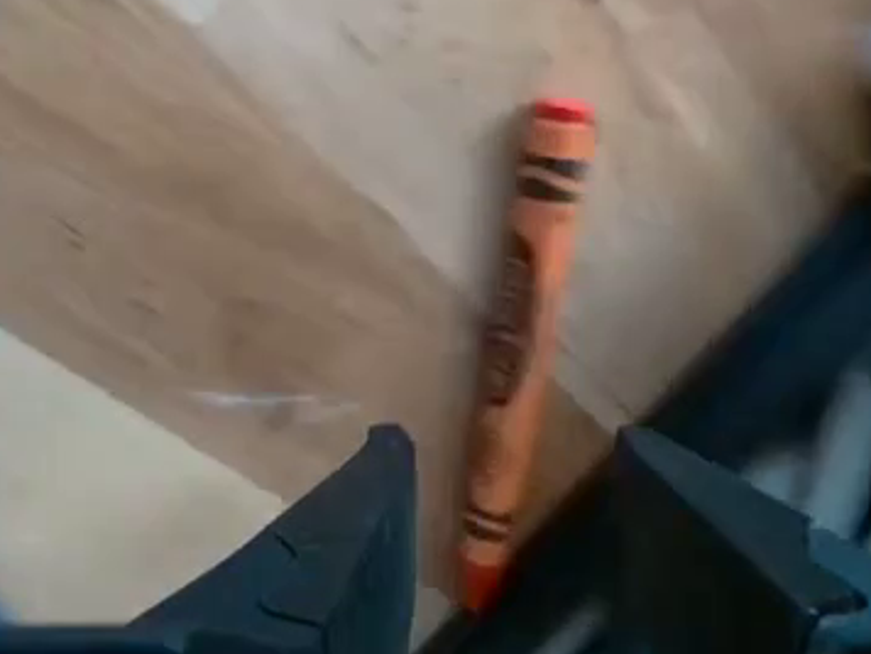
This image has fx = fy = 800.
<question>If the orange-red crayon at (517, 349) rolls and bumps the black frame rail at (759, 412), does the black frame rail at (759, 412) get pushed left or right as the camera sees it?</question>
<answer>Right</answer>
<question>If the gripper drifted off the black frame rail at (759, 412) and ended up over the orange-red crayon at (517, 349), which way did it drift, right or left?</question>
<answer>Left</answer>
